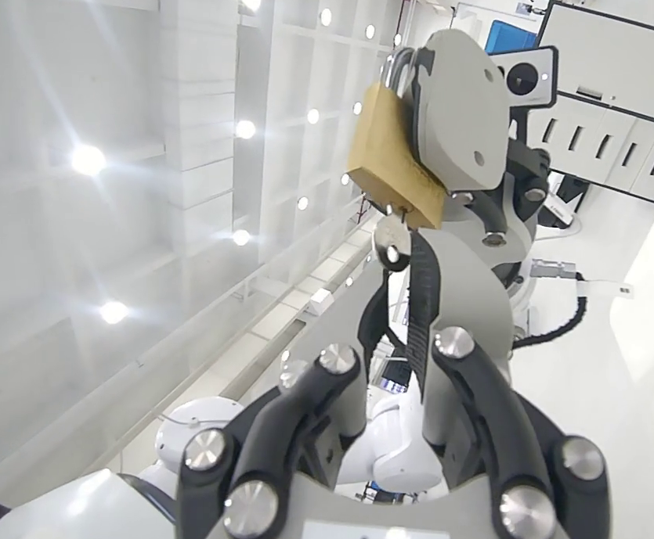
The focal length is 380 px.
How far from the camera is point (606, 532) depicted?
0.053 metres

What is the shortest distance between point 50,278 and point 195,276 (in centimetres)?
142.7

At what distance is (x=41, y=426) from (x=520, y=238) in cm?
464.2

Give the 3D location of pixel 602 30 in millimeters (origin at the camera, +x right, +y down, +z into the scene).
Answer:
(1017, -890, 1183)

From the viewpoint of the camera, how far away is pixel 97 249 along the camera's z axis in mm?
3560

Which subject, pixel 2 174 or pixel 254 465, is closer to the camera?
pixel 254 465

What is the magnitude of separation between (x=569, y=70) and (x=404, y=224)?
1.638m

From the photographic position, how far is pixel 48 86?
111.66 inches

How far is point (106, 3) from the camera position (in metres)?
2.904

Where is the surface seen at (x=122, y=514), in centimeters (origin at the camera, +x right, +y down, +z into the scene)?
(-21.3, 25.5, 40.7)

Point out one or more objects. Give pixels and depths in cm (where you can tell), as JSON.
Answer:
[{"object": "small silver key", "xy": [391, 246]}, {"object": "padlock", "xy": [391, 152], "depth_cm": 11.2}]

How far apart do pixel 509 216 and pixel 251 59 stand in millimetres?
4638

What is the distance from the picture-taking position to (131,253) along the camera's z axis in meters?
3.840

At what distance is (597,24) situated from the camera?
3.884ft

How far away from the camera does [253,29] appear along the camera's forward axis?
395.6 centimetres

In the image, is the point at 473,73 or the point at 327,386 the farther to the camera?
the point at 473,73

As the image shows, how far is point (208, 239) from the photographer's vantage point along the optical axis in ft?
14.419

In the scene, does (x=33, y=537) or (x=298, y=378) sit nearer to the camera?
(x=298, y=378)
